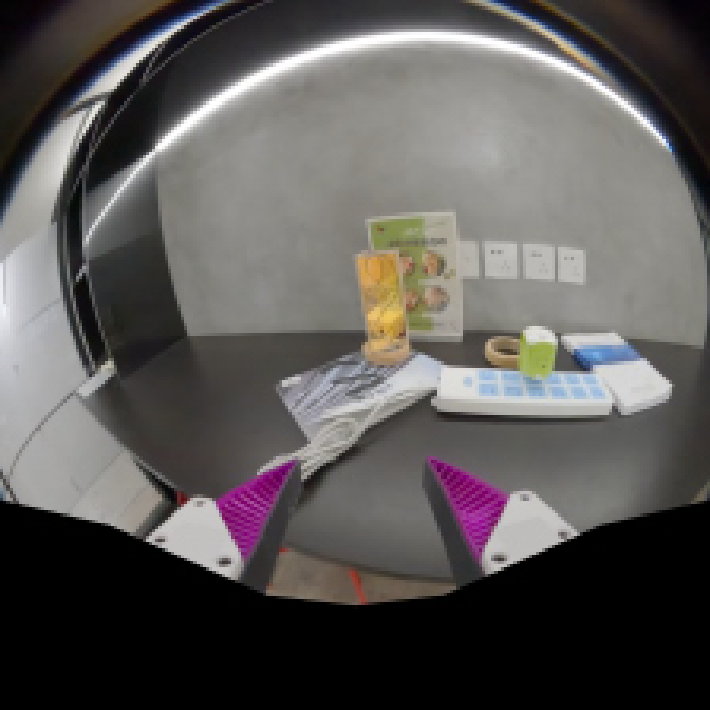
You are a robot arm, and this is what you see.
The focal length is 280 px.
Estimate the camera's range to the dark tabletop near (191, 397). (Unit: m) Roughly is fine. Roughly 0.58 meters
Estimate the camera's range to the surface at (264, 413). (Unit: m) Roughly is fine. Roughly 0.49 meters
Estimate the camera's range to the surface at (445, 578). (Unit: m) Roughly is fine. Roughly 0.19 meters
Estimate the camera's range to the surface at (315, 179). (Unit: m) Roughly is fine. Roughly 0.63 meters
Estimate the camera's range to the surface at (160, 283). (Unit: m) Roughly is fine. Roughly 0.99 meters
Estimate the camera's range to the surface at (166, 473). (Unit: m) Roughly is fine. Roughly 0.36 meters
